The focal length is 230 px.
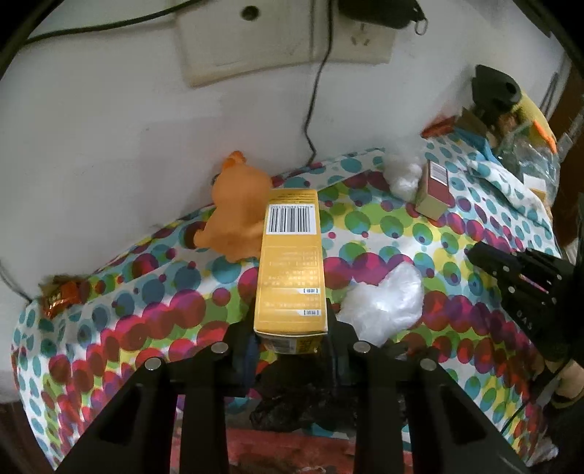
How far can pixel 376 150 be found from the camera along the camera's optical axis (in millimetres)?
245

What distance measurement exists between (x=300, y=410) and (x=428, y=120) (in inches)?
14.64

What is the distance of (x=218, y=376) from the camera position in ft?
0.212

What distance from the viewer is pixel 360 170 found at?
0.742 feet

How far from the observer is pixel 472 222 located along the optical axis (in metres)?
0.200

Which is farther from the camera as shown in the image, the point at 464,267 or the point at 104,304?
the point at 464,267

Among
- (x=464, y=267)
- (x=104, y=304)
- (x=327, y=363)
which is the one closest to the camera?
(x=327, y=363)

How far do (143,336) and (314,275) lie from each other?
151mm

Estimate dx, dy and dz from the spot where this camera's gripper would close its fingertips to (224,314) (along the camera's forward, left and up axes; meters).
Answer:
(0.027, 0.050, -0.016)

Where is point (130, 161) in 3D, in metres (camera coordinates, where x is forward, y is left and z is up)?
(0.121, 0.114, 0.061)

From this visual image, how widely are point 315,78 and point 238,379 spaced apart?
195 millimetres

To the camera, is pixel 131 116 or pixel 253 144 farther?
pixel 253 144

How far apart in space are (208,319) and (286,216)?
0.101 metres

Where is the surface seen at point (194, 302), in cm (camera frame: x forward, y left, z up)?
(16.1, 7.6, -4.3)

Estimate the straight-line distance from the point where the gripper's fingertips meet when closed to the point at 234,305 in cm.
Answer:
5.3

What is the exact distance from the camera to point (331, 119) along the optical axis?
0.184 m

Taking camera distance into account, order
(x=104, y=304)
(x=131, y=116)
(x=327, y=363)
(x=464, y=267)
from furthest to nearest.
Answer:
(x=464, y=267)
(x=104, y=304)
(x=131, y=116)
(x=327, y=363)

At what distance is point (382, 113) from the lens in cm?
20.3

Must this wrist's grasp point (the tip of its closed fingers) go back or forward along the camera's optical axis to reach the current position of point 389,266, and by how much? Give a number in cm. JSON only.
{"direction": "forward", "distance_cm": 4.6}

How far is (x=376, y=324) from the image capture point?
0.117m

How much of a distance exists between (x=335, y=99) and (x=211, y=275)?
0.185 meters

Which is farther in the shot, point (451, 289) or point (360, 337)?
point (451, 289)

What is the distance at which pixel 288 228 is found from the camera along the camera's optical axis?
0.111 metres

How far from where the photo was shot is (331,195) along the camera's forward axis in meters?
0.209

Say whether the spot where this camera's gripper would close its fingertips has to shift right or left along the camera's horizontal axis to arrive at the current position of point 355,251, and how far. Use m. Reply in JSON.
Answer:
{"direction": "right", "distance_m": 0.054}

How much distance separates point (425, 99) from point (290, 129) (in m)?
0.198

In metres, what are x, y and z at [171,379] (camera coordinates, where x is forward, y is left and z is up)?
(0.061, 0.042, -0.047)
